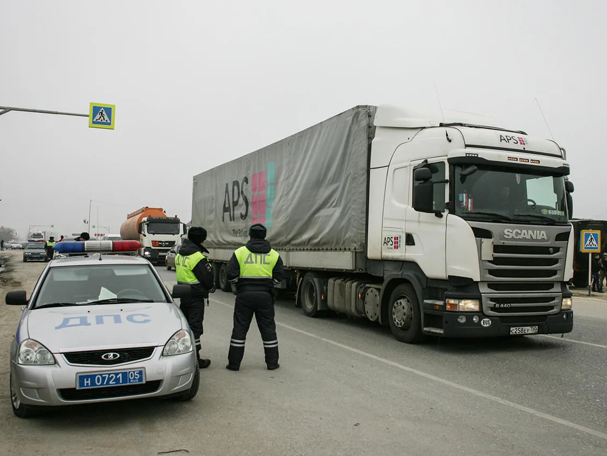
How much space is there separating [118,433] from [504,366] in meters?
5.07

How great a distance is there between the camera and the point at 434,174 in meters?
8.20

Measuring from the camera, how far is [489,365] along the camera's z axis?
24.2ft

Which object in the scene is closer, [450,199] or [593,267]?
[450,199]

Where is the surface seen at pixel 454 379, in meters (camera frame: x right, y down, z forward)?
(1.80, 1.81, 6.53)

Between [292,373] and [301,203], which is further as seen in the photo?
[301,203]

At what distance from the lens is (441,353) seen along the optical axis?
8.10 m

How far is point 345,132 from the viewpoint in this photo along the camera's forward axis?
409 inches

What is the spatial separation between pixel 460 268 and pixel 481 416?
2.92 metres

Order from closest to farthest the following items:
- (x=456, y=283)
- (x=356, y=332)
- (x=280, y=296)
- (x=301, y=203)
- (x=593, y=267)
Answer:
(x=456, y=283) < (x=356, y=332) < (x=301, y=203) < (x=280, y=296) < (x=593, y=267)

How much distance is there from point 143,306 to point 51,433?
1528 millimetres

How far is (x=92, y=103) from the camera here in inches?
615

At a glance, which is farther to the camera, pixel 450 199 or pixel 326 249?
pixel 326 249

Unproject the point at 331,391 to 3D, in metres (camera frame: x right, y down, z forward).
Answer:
(0.30, 1.76, 5.87)

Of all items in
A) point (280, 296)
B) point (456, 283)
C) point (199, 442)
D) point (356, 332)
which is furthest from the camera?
point (280, 296)

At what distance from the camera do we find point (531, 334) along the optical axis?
26.6 ft

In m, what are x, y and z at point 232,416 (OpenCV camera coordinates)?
(-0.65, 1.72, 4.93)

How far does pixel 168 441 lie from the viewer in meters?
4.31

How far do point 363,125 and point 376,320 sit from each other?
3.60m

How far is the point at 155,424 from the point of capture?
4709mm

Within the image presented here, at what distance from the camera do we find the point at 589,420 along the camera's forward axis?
4999 mm

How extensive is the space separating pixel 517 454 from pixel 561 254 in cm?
474

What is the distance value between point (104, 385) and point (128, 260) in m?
2.48
